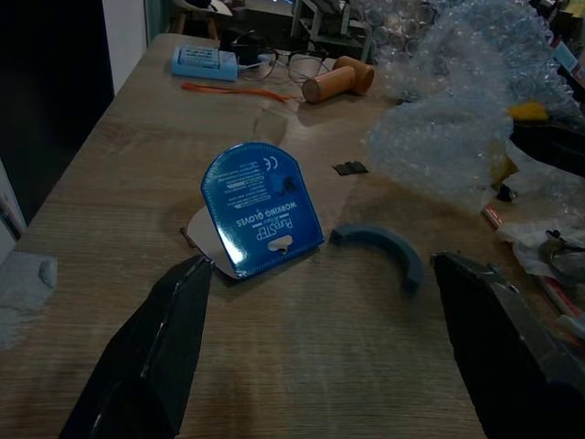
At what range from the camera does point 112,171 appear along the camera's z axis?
0.942 ft

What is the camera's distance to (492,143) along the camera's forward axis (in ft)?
0.912

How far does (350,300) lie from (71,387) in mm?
146

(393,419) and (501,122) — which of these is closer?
(393,419)

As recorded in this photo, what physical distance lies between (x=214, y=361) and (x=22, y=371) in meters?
0.081

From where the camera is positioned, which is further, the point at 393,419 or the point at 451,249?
the point at 451,249

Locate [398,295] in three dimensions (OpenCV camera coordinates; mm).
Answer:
(63, 49, 234)

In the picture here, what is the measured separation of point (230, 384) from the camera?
0.563 ft

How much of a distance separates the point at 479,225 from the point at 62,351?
0.298m

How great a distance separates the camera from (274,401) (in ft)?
0.555

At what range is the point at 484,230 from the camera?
30.6cm

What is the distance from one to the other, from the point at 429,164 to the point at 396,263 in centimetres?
8.6

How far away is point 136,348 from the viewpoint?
70 millimetres

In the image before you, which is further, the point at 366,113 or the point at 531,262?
the point at 366,113

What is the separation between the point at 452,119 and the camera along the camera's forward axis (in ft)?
0.928

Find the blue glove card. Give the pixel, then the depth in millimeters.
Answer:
(260, 210), 235 millimeters

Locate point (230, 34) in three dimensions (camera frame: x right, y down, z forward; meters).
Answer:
(-0.095, -0.257, 0.524)

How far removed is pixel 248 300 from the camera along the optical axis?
0.211m
